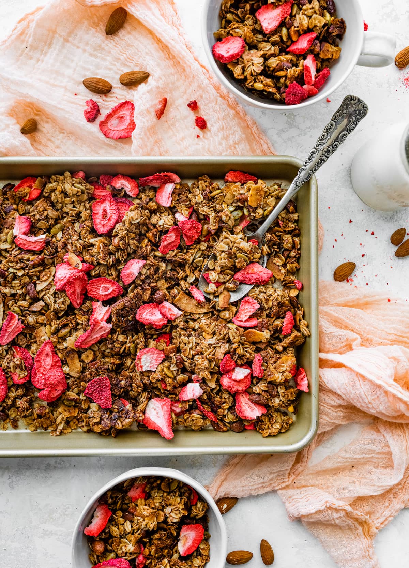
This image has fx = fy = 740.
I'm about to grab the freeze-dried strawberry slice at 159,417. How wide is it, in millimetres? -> 24
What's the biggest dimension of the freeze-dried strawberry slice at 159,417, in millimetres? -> 36
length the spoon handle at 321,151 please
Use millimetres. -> 137
